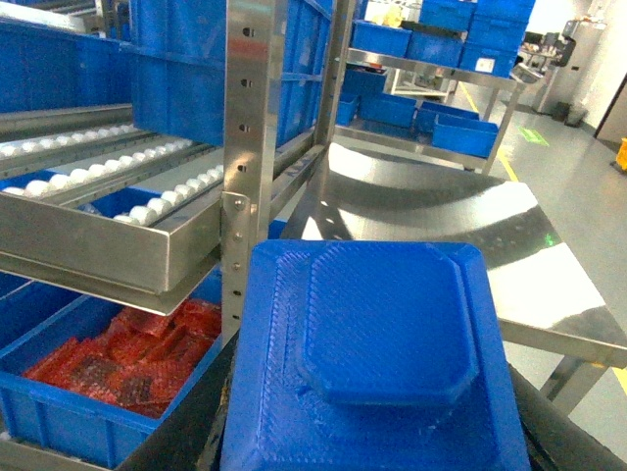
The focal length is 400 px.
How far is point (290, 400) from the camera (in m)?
0.06
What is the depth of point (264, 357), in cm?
6.4
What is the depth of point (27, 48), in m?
0.74
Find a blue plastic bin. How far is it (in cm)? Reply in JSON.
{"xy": [347, 382], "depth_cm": 5.8}
